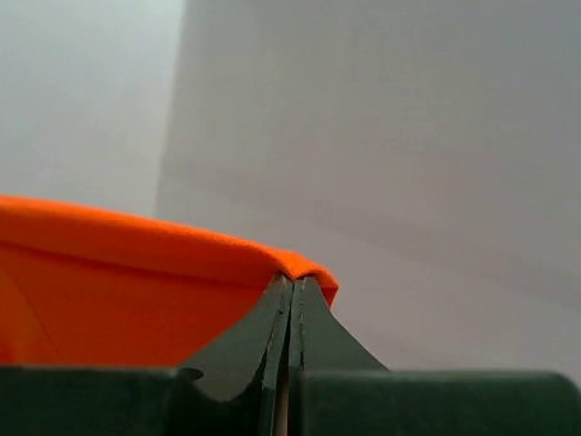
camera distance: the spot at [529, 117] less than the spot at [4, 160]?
Yep
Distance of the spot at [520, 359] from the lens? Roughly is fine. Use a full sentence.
In camera coordinates, the spot at [520, 359] has a depth of 0.69 meters.
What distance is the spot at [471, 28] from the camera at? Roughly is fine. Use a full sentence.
The camera's distance to the spot at [471, 28] comes out to 0.72 meters.
